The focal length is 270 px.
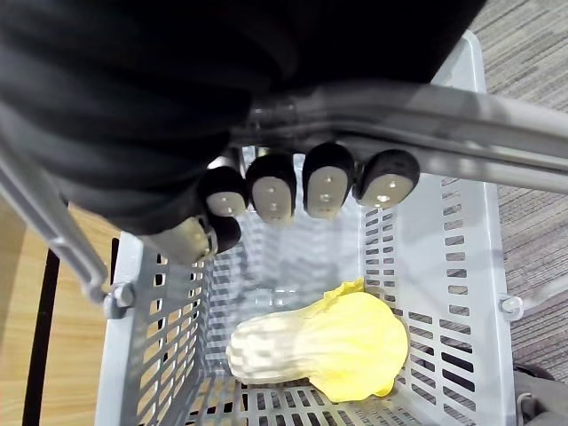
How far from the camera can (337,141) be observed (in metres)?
0.083

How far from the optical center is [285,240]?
0.363 m

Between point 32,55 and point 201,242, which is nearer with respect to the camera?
point 32,55

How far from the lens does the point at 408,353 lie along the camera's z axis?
0.839 ft

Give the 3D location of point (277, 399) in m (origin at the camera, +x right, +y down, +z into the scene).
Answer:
(0.000, 0.171, 0.260)

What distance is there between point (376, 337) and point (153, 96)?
280mm

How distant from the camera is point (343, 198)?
92 mm

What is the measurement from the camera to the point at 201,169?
0.221 ft

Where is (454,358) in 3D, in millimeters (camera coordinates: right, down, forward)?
(135, 102, 203)

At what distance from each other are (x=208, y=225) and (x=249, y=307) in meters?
0.266

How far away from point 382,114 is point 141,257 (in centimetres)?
14.6

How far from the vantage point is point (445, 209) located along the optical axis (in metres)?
0.217

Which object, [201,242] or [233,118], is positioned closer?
[233,118]

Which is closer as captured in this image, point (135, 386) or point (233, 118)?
point (233, 118)

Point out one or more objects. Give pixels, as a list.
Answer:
- yellow-and-white cabbage (328,343)

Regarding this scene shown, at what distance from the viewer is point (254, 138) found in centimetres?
8.2

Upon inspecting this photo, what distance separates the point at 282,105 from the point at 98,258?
3.64 inches

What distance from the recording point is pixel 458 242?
0.207 meters
